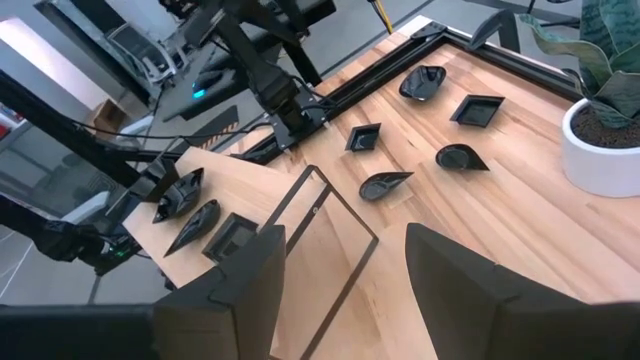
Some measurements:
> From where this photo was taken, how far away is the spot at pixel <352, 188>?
around 563mm
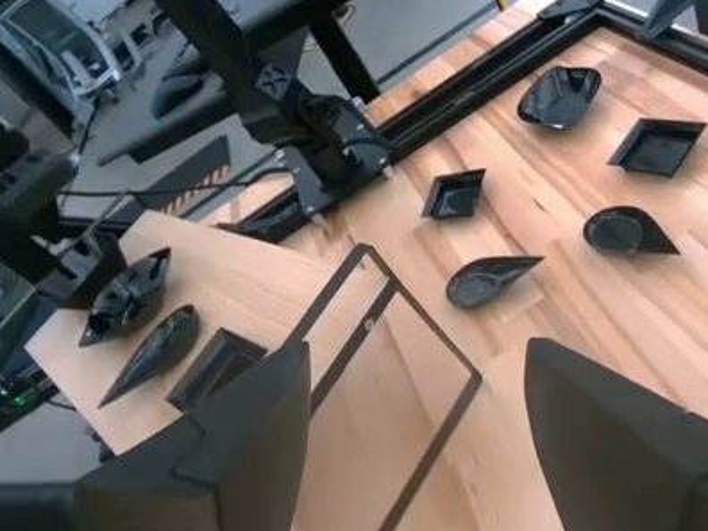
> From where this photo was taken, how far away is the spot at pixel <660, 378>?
around 392mm
